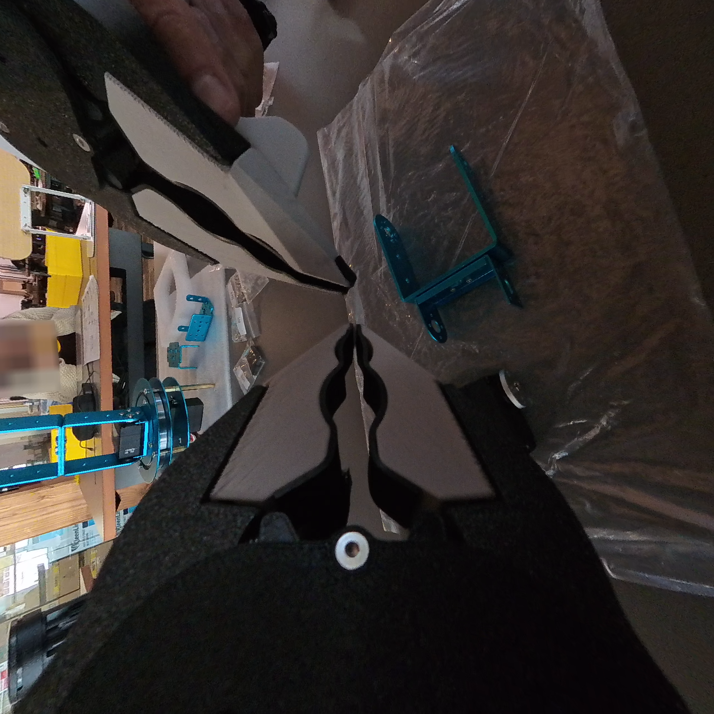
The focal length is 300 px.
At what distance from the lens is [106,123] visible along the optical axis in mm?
113

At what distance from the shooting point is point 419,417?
8.4 cm

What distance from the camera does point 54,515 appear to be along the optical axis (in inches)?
71.32

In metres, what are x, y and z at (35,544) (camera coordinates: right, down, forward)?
(-3.064, 1.790, 2.852)

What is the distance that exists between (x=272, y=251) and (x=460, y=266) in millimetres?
88

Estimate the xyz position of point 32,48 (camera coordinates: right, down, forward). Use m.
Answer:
(-0.095, -0.090, 0.088)

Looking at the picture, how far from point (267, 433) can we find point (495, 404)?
107 millimetres

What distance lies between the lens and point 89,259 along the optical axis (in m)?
1.130

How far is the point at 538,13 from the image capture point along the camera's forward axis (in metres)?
0.143

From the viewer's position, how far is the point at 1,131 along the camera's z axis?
0.124m

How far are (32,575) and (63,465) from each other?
4369 mm

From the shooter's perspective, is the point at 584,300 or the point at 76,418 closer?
the point at 584,300

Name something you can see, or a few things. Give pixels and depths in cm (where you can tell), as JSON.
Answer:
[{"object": "large clear plastic bag", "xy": [541, 193]}, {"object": "thin strip", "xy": [356, 305], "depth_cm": 22.4}, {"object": "blue robot arm assembly", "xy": [96, 436], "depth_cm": 107.3}, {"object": "blue metal bracket", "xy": [448, 278], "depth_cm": 15.1}]

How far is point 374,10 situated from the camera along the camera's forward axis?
0.210 metres

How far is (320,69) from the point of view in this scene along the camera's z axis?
0.248m

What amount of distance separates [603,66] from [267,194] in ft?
0.501

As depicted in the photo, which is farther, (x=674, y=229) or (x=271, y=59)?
(x=271, y=59)

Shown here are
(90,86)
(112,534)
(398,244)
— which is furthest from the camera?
(112,534)
